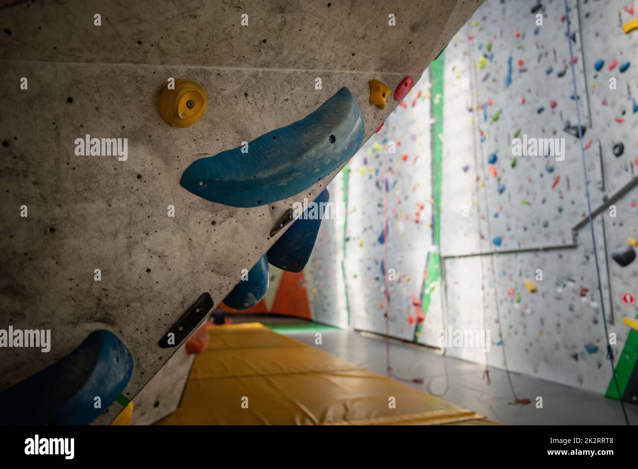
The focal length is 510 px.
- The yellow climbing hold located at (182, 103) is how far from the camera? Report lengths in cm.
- 161.3 centimetres
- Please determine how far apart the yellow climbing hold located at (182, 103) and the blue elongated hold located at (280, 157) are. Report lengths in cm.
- 35.6 centimetres
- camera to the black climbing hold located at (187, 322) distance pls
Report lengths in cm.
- 169.0 centimetres
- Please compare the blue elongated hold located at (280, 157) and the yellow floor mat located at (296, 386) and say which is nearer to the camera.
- the blue elongated hold
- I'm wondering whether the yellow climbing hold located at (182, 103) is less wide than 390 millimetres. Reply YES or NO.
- YES
